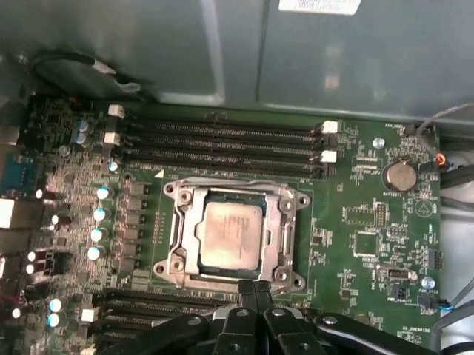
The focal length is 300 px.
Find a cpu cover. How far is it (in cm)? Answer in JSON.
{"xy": [278, 230], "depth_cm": 19.7}
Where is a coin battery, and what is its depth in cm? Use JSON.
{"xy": [400, 175], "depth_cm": 20.1}
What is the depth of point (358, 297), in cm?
19.6
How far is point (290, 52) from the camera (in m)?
0.14
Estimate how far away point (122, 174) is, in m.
0.21
